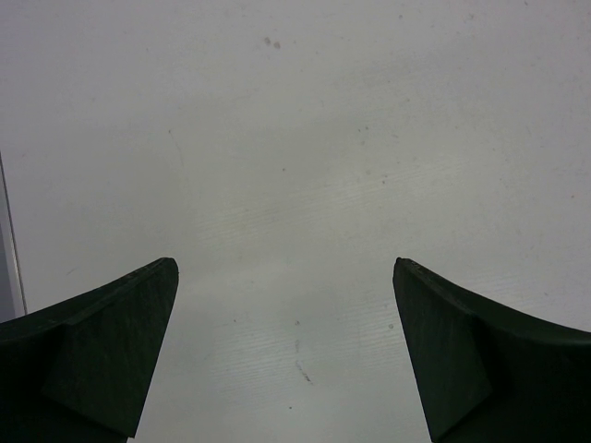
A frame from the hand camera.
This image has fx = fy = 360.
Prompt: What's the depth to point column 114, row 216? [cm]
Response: Approximately 36.1 cm

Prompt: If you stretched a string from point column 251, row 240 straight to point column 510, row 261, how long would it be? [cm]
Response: Approximately 25.7 cm

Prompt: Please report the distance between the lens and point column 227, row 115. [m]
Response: Approximately 0.366 m

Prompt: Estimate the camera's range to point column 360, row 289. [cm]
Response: Approximately 35.4 cm

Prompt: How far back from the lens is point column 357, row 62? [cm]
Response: Approximately 36.9 cm

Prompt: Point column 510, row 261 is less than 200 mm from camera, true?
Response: No

